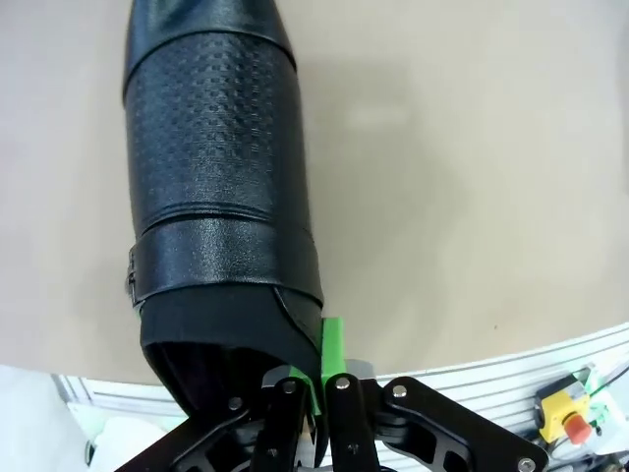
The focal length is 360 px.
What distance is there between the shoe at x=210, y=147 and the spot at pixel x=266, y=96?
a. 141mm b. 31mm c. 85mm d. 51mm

b

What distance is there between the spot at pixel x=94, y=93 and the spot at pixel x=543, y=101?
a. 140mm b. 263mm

b

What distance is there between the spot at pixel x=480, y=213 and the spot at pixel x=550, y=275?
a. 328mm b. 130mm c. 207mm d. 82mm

d

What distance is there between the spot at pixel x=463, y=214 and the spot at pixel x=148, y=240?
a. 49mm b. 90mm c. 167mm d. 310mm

c

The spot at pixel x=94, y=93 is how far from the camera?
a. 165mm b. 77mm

a

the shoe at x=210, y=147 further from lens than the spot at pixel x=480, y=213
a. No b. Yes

a

